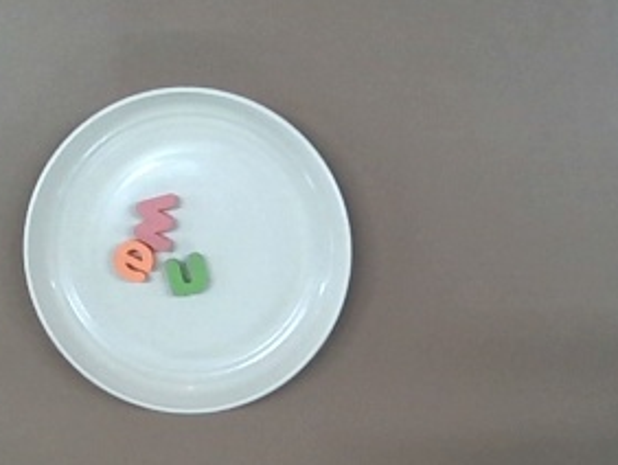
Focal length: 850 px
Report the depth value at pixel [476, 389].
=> It's about 55.5 cm away.
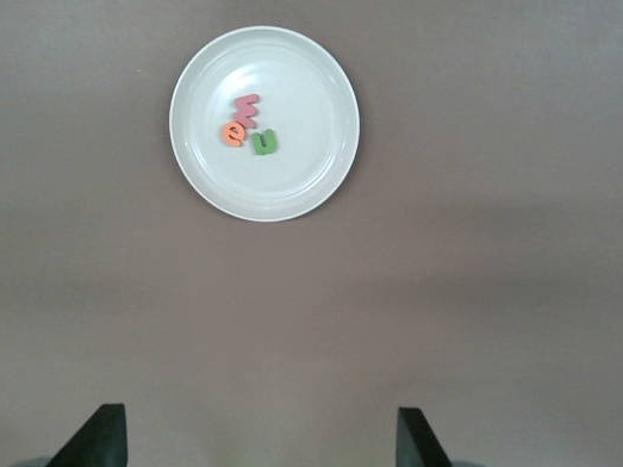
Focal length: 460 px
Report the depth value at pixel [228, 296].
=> It's about 56.3 cm away.
